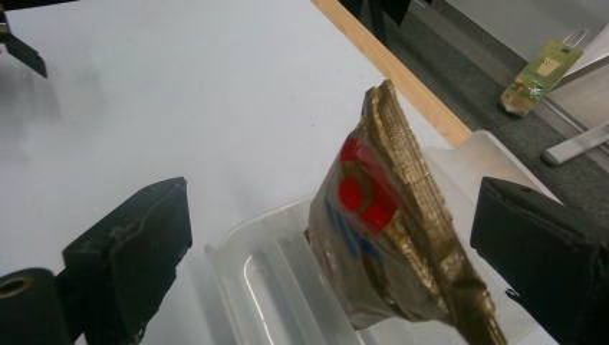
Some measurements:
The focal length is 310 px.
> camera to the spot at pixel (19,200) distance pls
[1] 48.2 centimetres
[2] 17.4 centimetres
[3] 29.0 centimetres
3
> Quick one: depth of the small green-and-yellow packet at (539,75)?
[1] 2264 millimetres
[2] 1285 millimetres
2
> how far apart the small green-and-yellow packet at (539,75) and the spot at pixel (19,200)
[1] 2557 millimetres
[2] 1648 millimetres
2
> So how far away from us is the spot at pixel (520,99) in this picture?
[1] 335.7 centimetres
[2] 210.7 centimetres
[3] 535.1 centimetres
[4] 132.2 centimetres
4
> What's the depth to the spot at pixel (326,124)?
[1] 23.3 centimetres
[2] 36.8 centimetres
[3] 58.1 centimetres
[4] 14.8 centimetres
2
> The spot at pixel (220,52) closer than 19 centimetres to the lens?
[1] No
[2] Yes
1
